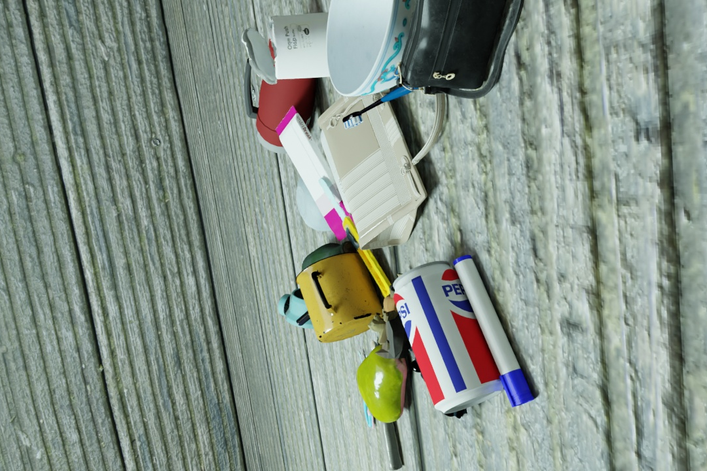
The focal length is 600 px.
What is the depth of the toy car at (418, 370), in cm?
64.6
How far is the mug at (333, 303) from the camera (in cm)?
80.8
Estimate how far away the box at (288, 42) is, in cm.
73.6
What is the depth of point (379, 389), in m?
0.767
